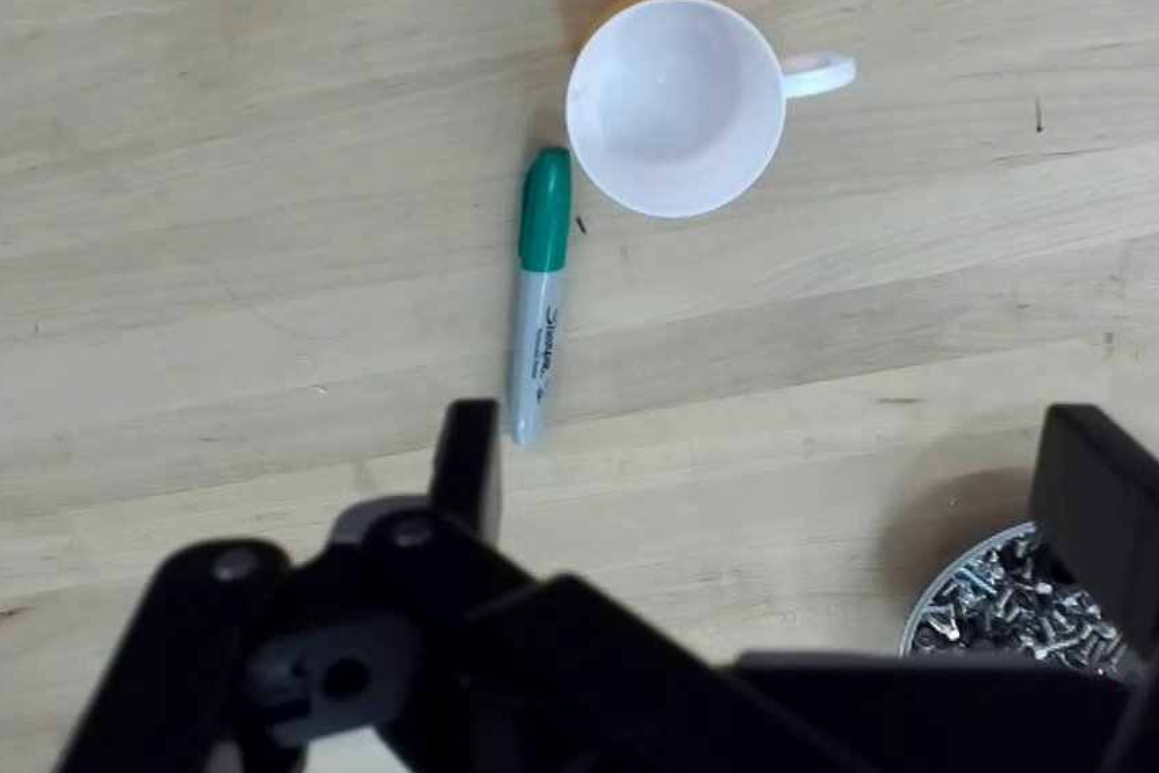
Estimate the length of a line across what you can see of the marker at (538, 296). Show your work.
True size ≈ 13.5 cm
Endpoints: (525, 445), (551, 149)
Apparent size = √((551 − 525)² + (445 − 149)²) = 297 px
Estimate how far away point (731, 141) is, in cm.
37.7
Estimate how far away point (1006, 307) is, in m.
0.447
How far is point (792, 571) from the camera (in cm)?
49.9
